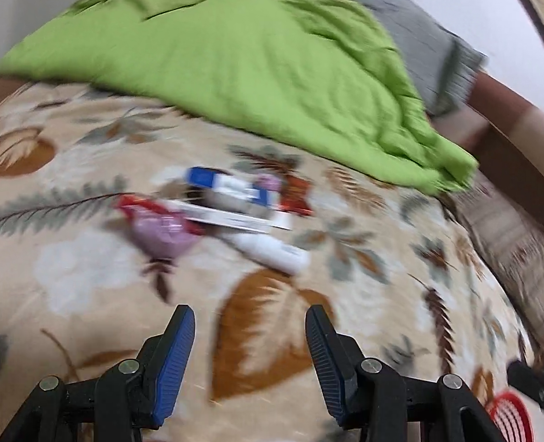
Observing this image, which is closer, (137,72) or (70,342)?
(70,342)

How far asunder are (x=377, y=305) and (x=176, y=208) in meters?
0.257

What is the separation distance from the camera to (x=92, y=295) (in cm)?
18.5

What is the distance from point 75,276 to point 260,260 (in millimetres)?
184

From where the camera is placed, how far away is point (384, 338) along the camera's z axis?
0.928ft

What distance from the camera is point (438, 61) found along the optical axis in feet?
2.616

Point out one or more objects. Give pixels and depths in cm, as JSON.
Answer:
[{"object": "leaf-patterned bed cover", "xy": [22, 264], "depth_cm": 16.9}, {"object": "grey pillow", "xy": [431, 39], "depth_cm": 74.3}, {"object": "crumpled green blanket", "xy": [233, 53], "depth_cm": 50.6}, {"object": "pink wrapper", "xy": [160, 235], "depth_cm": 22.2}, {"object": "red wrapper", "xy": [295, 197], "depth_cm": 39.0}, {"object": "white tube", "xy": [273, 251], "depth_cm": 29.1}]

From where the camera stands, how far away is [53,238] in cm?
20.3

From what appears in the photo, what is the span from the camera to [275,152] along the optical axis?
1.722 feet

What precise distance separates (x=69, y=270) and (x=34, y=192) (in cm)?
12.4

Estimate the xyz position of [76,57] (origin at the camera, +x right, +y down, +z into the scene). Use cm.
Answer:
(-36.1, -32.4, 37.4)

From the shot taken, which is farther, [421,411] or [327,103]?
[327,103]

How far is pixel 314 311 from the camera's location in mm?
111

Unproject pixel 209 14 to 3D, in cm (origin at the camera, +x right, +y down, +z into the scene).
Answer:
(-12.4, -44.7, 47.7)

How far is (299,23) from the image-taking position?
66.3 cm

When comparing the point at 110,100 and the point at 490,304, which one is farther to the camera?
the point at 490,304

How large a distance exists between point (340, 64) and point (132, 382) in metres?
0.788

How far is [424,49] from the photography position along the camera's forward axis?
0.765 m
